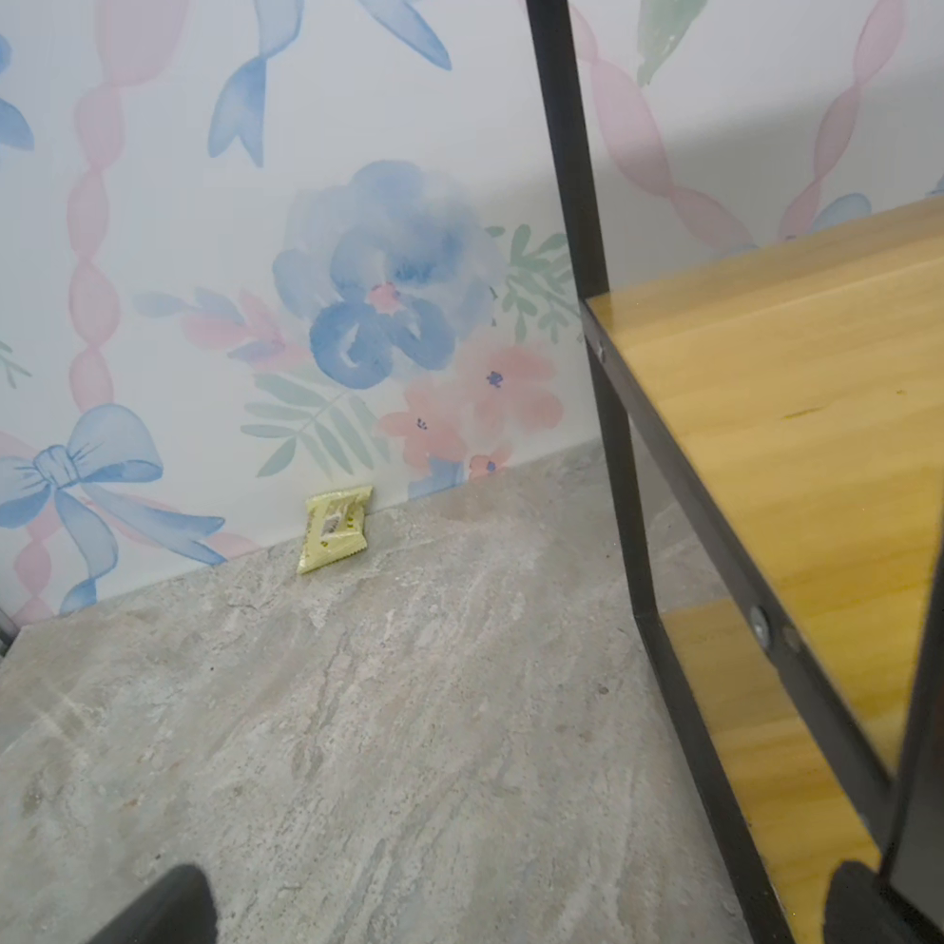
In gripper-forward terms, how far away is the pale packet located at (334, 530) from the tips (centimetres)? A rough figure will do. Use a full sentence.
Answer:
The along-axis distance from the fingertips to the pale packet located at (334, 530) works out to 36 cm.
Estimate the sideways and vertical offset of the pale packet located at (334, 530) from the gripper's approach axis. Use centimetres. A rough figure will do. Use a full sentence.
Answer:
The sideways and vertical offset from the gripper's axis to the pale packet located at (334, 530) is 13 cm to the left and 12 cm down.
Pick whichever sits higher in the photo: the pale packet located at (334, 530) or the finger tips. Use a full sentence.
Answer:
In the photo, the pale packet located at (334, 530) appears higher than the finger tips.
